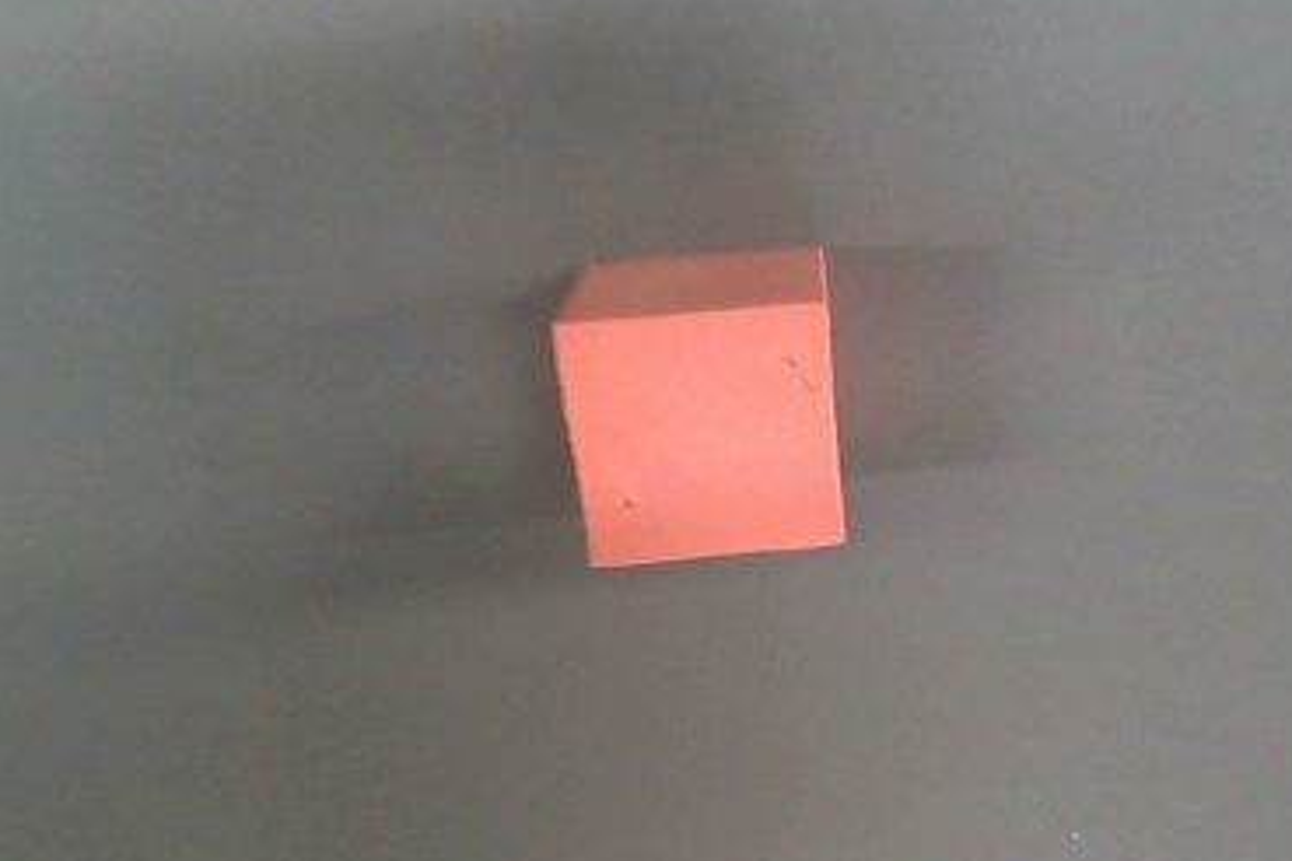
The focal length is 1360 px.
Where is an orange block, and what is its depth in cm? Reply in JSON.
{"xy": [691, 355], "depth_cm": 31.3}
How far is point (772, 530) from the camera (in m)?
0.33
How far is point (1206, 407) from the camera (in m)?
0.38
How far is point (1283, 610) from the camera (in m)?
0.41
